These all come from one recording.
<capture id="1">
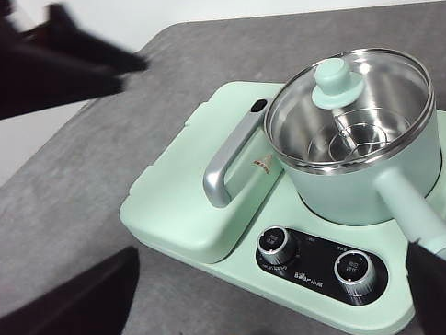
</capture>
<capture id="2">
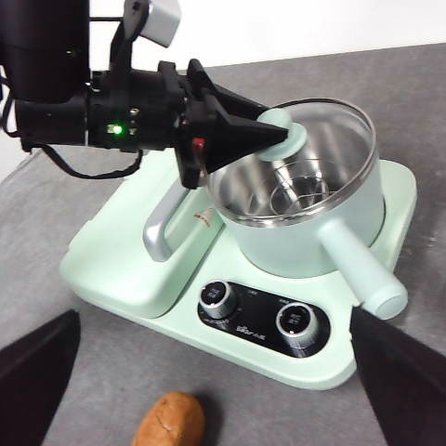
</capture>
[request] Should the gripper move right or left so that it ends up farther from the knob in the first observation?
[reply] Left.
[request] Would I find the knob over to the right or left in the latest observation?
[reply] Right.
